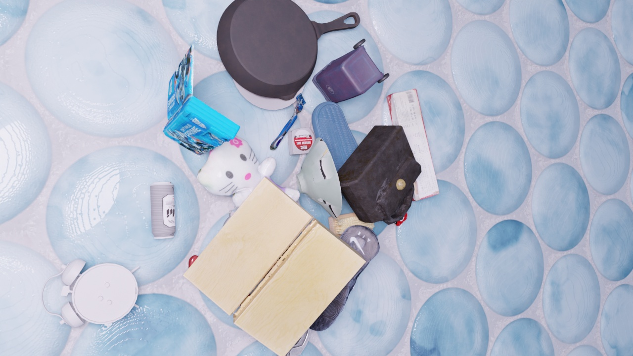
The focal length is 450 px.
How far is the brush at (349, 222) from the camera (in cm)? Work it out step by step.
Opposite edges: (331, 231), (373, 223)
Physical size across the line of sight ≈ 10.1 cm
Apparent size = √((373 - 331)² + (231 - 223)²) = 43 px
Distance from the camera = focal length × physical size / apparent size = 450 × 10.1 / 43 = 105.7 cm
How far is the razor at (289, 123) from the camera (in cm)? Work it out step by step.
Opposite edges: (302, 96), (273, 150)
Physical size across the line of sight ≈ 13.7 cm
Apparent size = √((302 - 273)² + (150 - 96)²) = 61 px
Distance from the camera = focal length × physical size / apparent size = 450 × 13.7 / 61 = 101.1 cm
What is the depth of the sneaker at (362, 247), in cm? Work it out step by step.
Opposite edges: (360, 225), (325, 329)
Physical size across the line of sight ≈ 24.2 cm
Apparent size = √((360 - 325)² + (329 - 225)²) = 110 px
Distance from the camera = focal length × physical size / apparent size = 450 × 24.2 / 110 = 99.0 cm
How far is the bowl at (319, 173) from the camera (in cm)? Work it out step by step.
Opposite edges: (315, 138), (334, 217)
Physical size across the line of sight ≈ 17.1 cm
Apparent size = √((334 - 315)² + (217 - 138)²) = 81 px
Distance from the camera = focal length × physical size / apparent size = 450 × 17.1 / 81 = 95.0 cm
